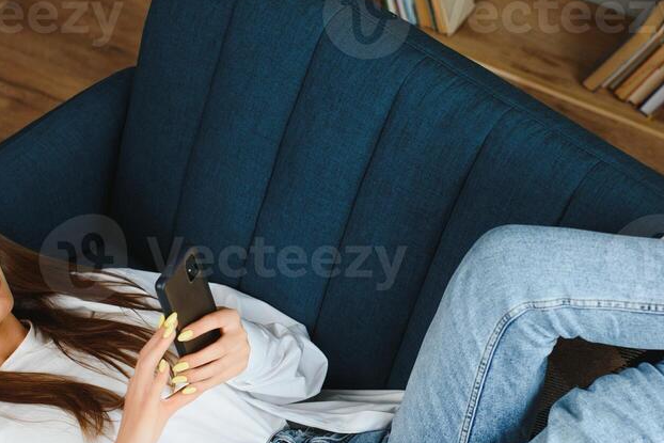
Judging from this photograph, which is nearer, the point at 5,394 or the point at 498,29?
the point at 5,394

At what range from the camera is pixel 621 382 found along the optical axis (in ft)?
4.38

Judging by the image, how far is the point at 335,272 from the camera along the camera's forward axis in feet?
5.73

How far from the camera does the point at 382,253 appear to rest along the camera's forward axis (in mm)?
1699

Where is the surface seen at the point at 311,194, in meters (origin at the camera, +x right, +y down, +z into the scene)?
(-0.03, -0.04, 1.74)

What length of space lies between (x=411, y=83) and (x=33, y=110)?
1378 mm

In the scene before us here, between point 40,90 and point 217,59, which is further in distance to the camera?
point 40,90

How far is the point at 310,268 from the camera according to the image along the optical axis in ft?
5.79

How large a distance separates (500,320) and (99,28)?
1.89 m

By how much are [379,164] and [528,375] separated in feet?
1.32

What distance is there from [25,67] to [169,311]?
170 cm

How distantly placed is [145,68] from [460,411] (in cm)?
77

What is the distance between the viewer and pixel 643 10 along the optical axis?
2.87 m

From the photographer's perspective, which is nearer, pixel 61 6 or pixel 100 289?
pixel 100 289

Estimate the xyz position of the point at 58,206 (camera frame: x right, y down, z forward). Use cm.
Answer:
(-41, -2, 192)

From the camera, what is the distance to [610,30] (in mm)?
2903

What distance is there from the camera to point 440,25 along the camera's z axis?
2857mm

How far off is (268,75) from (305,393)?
44 cm

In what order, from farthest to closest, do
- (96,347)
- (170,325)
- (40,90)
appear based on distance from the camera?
1. (40,90)
2. (96,347)
3. (170,325)

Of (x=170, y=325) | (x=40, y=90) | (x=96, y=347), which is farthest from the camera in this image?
(x=40, y=90)

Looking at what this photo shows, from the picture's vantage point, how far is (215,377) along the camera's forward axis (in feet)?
4.76

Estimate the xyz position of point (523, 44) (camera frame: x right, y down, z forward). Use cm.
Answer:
(44, -41, 287)

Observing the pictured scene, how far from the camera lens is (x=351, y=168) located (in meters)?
1.70
